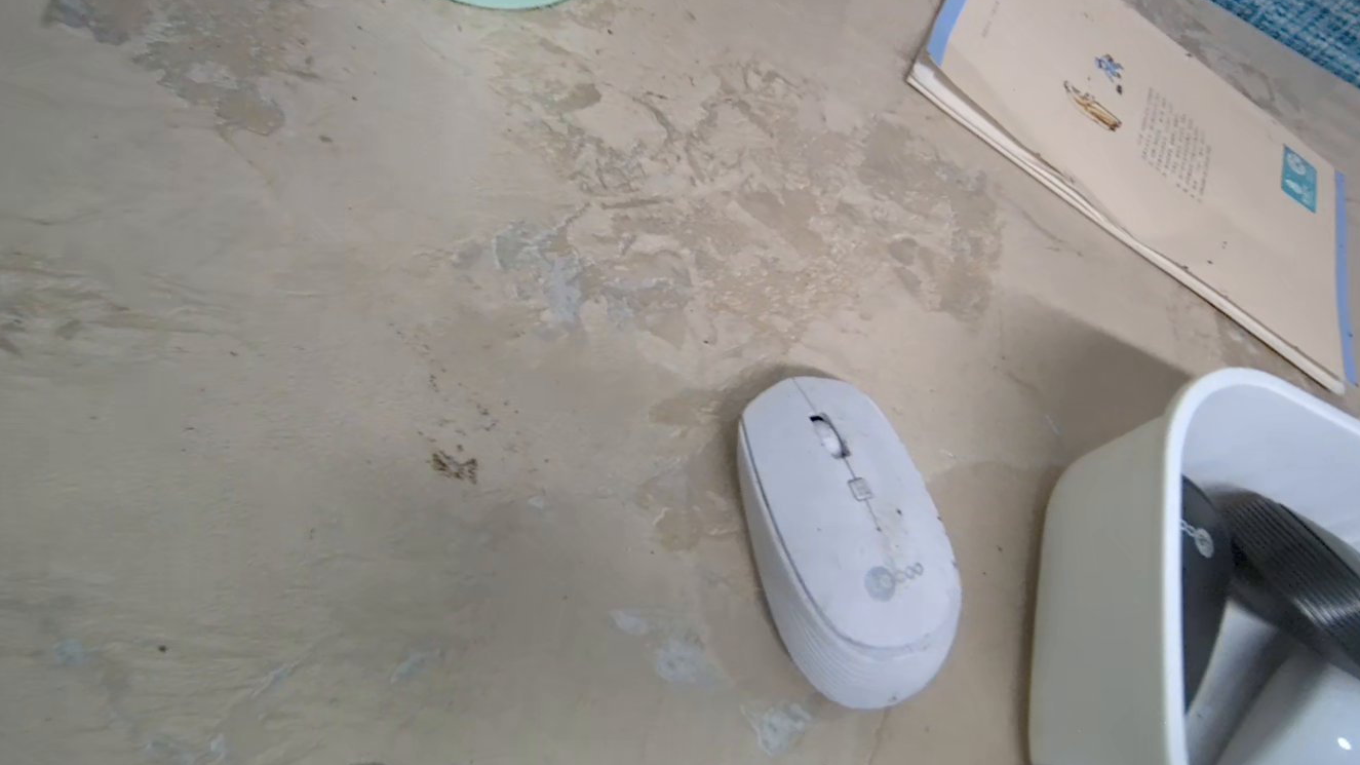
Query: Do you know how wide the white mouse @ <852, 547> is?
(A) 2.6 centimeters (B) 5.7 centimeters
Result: (B) 5.7 centimeters
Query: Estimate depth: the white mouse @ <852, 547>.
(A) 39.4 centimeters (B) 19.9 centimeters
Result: (B) 19.9 centimeters
